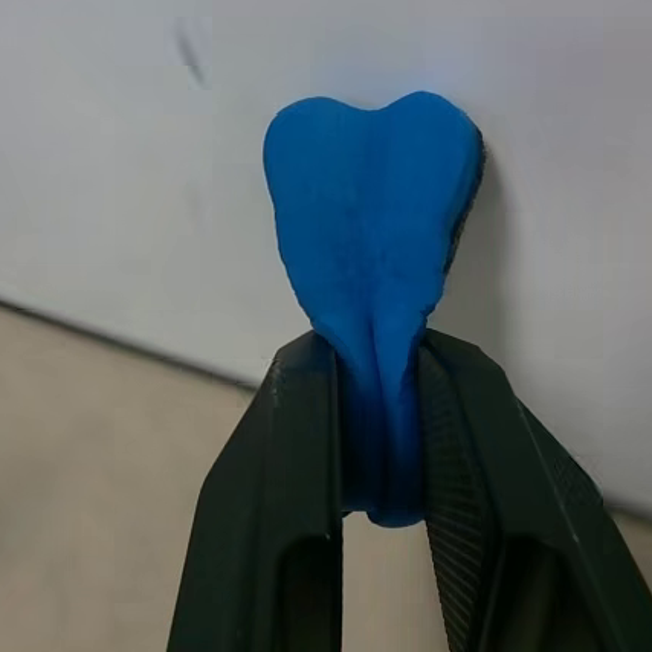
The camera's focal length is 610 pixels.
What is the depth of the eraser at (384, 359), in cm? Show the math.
Physical span: about 6.6 cm
Opposite edges: (370, 110), (394, 526)
Apparent span = sqrt((394 - 370)^2 + (526 - 110)^2) = 417 px
Distance = focal length * physical span / apparent span = 610 * 6.6 / 417 = 9.7 cm
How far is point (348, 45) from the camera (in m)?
0.101
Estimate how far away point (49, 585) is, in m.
0.140
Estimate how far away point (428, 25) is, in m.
0.094
